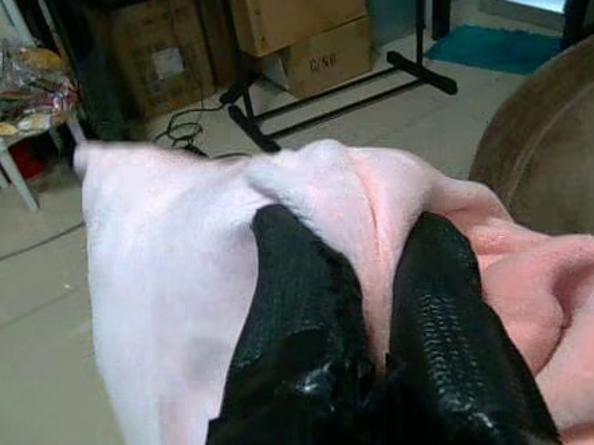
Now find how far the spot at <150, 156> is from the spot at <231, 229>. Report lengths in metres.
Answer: 0.089 m.
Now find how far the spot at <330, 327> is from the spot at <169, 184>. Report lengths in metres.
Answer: 0.106 m.
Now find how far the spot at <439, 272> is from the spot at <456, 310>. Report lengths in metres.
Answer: 0.007 m.
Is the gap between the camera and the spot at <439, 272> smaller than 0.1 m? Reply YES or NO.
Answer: YES.
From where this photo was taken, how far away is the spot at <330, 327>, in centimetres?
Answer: 6.3 cm.
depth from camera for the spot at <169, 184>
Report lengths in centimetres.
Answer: 15.8 cm.
